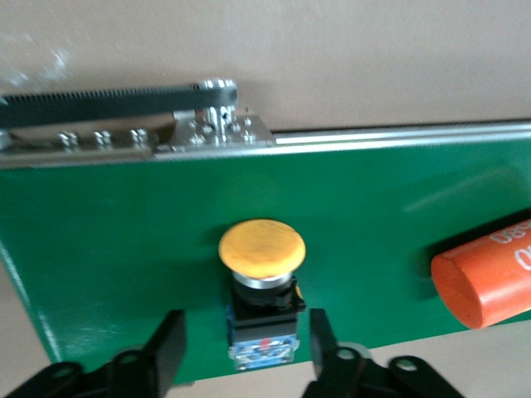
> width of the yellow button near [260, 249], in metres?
roughly 0.030 m
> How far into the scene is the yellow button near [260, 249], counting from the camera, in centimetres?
roughly 15.3 cm
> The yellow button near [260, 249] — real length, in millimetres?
roughly 42 mm
